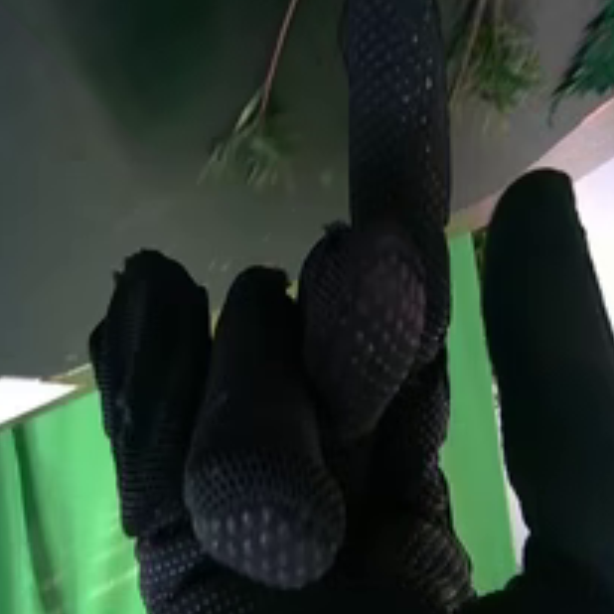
Looking at this photo, what's the depth of the point at (13, 561)?
Answer: 1.057 meters.
The point at (484, 561) vs the point at (16, 362): is the first one farther from the camera? (Y/N)
Answer: Y.
How far is the point at (64, 567) from me, looking through this camera?
Answer: 1.086 meters.
is the point at (73, 570) behind the point at (16, 272) depth-wise
(Y/N)
Answer: Y.
Depth to the point at (64, 409), please.
Answer: 1.136 meters.
